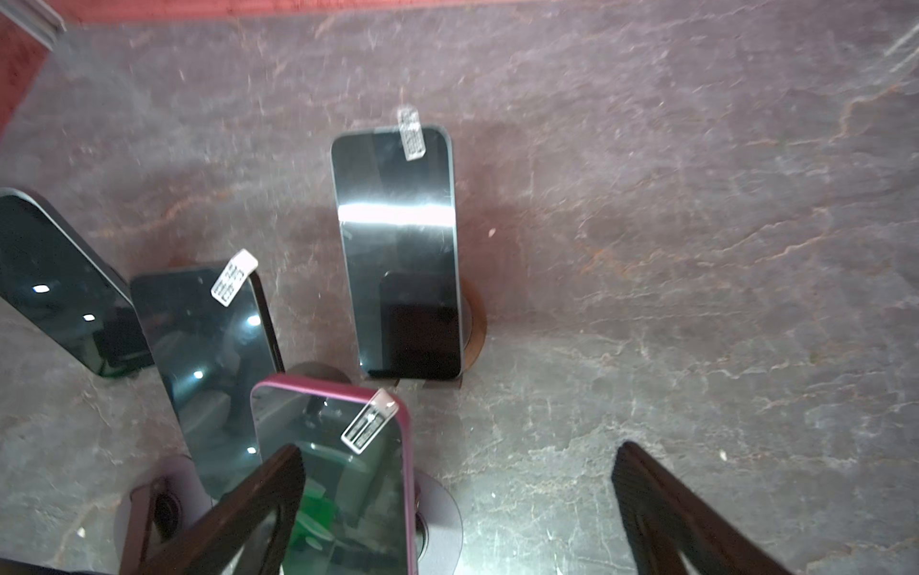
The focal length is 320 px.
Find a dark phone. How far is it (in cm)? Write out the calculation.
Location: (394, 194)
Edge pixels: (389, 130), (407, 377)
Apparent size = √((407 − 389)² + (377 − 130)²) = 248 px
Actual size ≈ 14.2 cm
Distance from the camera = focal length × actual size ÷ apparent size = 320 × 14.2 ÷ 248 = 18.3 cm
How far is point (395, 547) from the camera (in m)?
0.137
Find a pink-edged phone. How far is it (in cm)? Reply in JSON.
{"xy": [352, 535], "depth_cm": 14.0}
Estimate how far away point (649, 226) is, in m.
0.282
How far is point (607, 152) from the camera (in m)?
0.308
